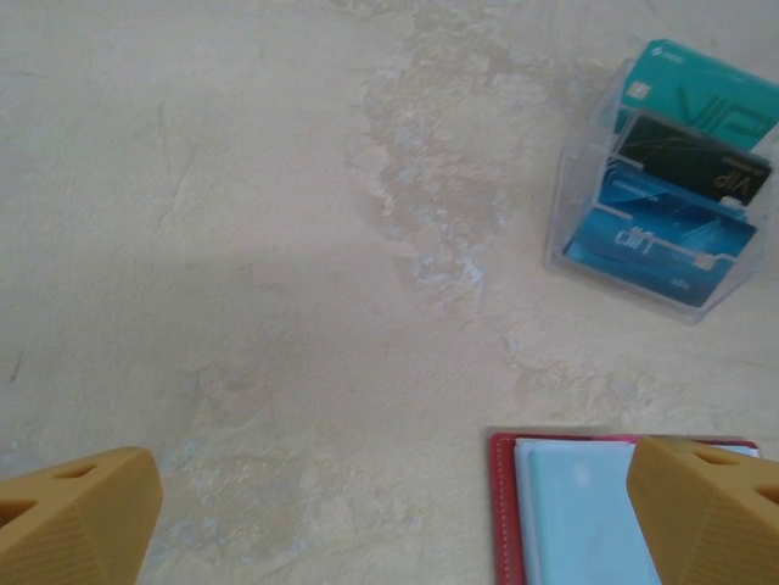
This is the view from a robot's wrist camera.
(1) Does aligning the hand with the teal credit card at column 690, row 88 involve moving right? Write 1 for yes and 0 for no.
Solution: 1
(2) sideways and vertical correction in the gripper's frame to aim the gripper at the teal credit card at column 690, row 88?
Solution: Shift 17.5 cm to the right and 5.7 cm up.
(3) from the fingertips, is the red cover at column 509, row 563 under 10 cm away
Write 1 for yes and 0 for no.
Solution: 0
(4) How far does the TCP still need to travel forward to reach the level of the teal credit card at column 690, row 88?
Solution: 22.8 cm or so.
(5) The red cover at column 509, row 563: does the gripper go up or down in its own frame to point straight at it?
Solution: For pointing at the red cover at column 509, row 563, the required vertical shift in the gripper's own frame is down.
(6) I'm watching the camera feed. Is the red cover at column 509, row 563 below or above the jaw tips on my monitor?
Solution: The red cover at column 509, row 563 appears below the jaw tips in the camera image.
